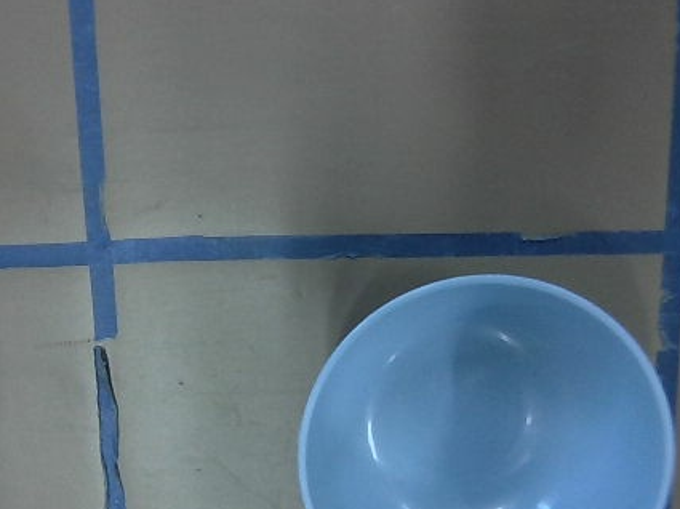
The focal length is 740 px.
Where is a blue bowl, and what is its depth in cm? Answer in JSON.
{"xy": [488, 439], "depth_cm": 31.7}
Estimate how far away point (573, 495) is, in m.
0.302
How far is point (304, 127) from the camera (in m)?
0.304
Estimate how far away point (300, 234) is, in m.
0.312
